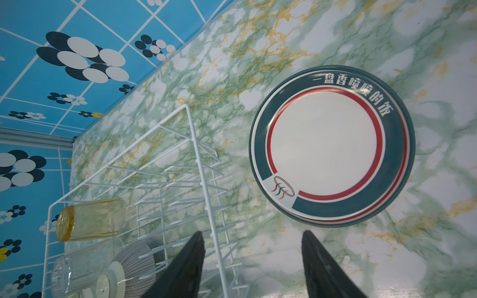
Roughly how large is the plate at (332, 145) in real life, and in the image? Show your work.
True span ≈ 19.0 cm
Opposite edges: (332, 65), (332, 226)
Span in the image = 226 − 65 = 161 px
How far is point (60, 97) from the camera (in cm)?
52.9
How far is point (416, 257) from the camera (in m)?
0.18
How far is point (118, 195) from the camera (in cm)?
46.7
